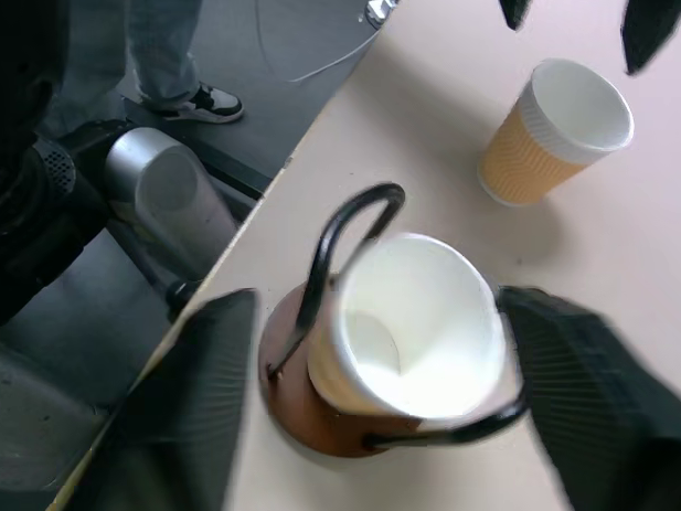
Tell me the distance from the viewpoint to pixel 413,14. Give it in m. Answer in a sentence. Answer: From the viewpoint of this photo, pixel 413,14 is 0.422 m away.
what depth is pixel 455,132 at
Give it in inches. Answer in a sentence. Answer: From the viewpoint of this photo, pixel 455,132 is 14.2 in away.
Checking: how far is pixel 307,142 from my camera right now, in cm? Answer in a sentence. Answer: In camera coordinates, pixel 307,142 has a depth of 31.7 cm.
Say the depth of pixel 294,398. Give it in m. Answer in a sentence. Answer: From the viewpoint of this photo, pixel 294,398 is 0.230 m away.
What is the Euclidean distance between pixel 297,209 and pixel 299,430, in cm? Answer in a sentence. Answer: In the real scene, pixel 297,209 and pixel 299,430 are separated by 13.9 cm, point to point.
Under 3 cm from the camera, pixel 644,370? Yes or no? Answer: no
